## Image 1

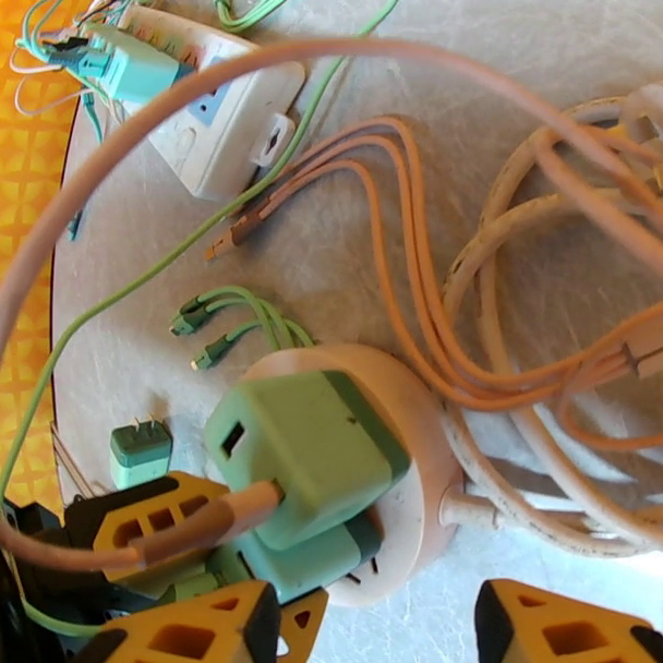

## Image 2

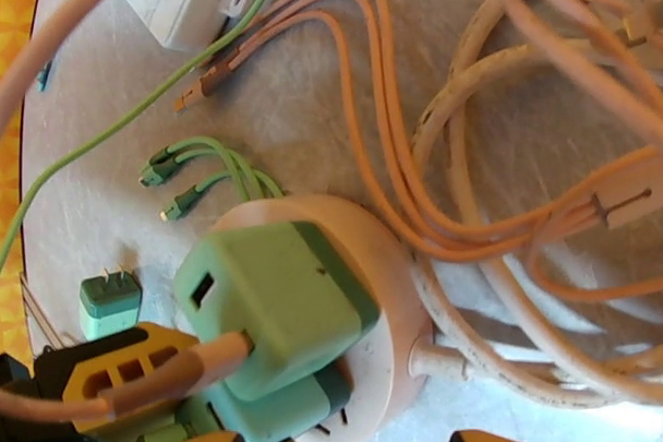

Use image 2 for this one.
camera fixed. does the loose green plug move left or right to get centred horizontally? right
